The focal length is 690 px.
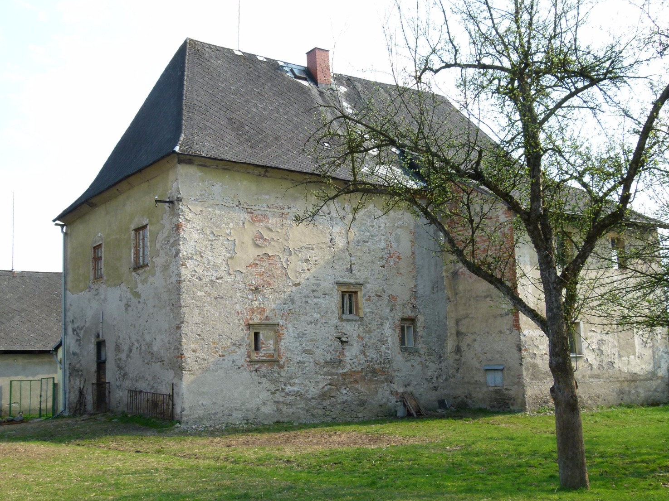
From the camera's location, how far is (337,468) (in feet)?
32.8

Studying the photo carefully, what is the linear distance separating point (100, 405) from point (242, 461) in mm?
9467

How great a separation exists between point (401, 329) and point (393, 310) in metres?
0.62

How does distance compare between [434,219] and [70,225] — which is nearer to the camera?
[434,219]

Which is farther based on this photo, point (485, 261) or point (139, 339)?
point (139, 339)

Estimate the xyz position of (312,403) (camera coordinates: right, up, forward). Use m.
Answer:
(-0.53, -3.67, 16.45)

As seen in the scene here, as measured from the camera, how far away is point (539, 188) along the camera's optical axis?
8379 millimetres

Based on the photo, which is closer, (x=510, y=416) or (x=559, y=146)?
(x=559, y=146)

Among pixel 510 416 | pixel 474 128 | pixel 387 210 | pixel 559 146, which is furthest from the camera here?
pixel 474 128

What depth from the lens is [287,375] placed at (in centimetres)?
1620

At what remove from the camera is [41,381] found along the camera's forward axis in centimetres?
2528

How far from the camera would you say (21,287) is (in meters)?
28.9

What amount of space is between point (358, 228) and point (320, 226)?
46.5 inches

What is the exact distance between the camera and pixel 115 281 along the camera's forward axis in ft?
60.3

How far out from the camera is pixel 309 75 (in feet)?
71.6

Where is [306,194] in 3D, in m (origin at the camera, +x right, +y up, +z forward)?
(-0.71, 1.42, 17.28)

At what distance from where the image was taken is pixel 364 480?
29.6 ft

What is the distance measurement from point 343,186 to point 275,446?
7663 millimetres

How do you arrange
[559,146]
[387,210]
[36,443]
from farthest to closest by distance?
[36,443] → [387,210] → [559,146]

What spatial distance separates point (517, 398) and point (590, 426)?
2540 mm

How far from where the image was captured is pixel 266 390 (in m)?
15.8

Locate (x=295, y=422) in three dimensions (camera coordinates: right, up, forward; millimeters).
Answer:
(-922, -4025, 16033)

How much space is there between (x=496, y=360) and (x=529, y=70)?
419 inches
